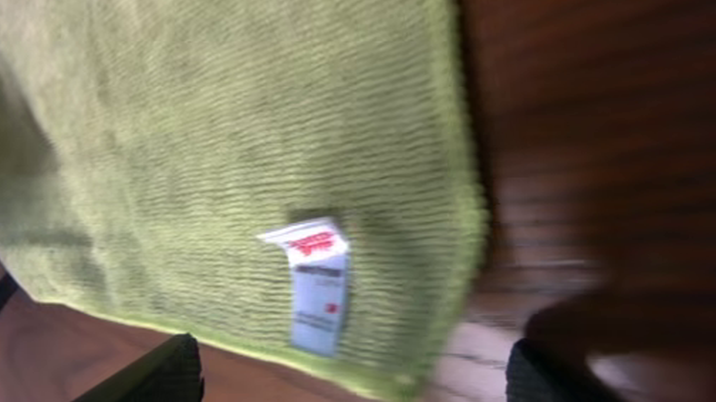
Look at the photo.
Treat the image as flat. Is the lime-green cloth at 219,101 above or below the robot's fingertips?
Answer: The lime-green cloth at 219,101 appears above the robot's fingertips in the image.
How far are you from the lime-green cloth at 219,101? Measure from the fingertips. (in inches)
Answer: Estimated at 3.5 inches.
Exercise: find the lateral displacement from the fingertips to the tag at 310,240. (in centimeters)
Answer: From here, 1.1 centimeters to the left.
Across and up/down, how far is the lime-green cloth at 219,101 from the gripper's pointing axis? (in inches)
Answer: Move 1.6 inches to the left and 1.6 inches up.
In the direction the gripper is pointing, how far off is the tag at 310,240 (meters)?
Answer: The tag at 310,240: 0.034 meters.
